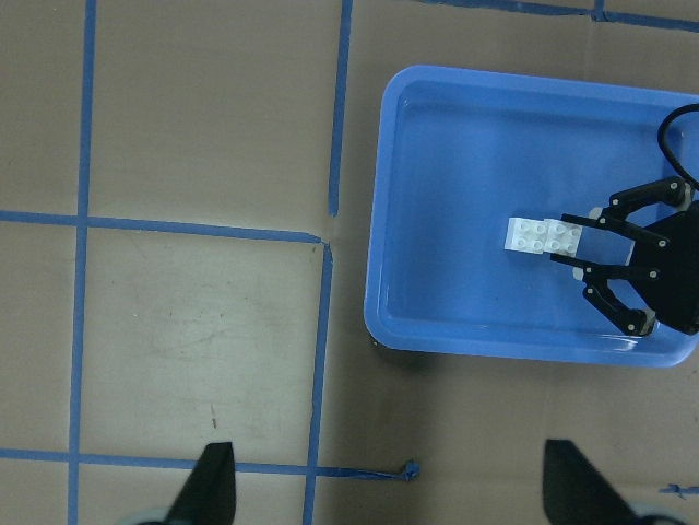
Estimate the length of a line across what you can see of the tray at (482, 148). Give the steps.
True size: about 26.4 cm
Opposite edges: (528, 358), (551, 79)
Apparent size = sqrt((551 - 528)^2 + (358 - 79)^2) = 280 px
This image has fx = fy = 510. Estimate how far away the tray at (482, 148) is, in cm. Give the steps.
Distance = focal length * true size / apparent size = 510 * 26.4 / 280 = 48.1 cm
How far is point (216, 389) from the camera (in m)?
0.514
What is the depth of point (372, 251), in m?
0.479
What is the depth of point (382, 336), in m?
0.482
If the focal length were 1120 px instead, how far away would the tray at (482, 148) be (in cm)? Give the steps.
Distance = focal length * true size / apparent size = 1120 * 26.4 / 280 = 105.6 cm
